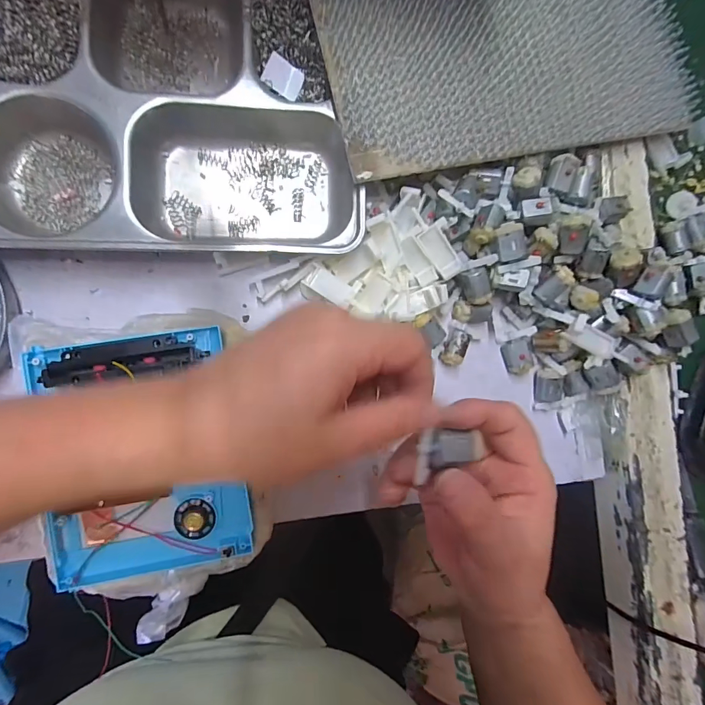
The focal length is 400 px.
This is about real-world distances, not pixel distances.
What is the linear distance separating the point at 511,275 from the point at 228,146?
0.799 ft

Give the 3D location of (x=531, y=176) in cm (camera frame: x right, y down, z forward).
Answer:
(13.0, -12.9, 31.2)

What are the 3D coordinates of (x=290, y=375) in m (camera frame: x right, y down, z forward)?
(-0.024, 0.009, 0.151)

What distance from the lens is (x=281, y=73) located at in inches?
11.83

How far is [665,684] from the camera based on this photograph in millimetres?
351

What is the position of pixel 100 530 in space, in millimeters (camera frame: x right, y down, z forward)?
(-178, 126, 263)

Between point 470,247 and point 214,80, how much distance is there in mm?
245

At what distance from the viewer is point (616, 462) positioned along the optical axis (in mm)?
367

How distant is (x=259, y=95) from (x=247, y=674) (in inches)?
15.61

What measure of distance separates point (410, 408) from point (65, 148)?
1.054ft

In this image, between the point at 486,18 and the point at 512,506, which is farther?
the point at 486,18

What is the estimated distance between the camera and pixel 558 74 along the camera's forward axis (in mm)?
333

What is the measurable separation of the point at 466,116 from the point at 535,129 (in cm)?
5.7

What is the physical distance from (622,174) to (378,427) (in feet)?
1.11

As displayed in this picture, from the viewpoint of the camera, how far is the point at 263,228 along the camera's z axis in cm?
32.0

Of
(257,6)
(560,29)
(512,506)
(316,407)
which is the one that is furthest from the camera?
(560,29)

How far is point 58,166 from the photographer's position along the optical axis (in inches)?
11.51

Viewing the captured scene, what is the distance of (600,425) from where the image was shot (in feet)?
1.19

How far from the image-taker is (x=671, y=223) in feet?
1.23

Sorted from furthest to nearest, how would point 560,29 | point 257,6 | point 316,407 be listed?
point 560,29, point 257,6, point 316,407

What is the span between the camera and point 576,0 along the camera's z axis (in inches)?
13.57

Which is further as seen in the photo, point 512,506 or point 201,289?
point 201,289

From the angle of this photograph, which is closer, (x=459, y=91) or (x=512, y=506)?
(x=512, y=506)
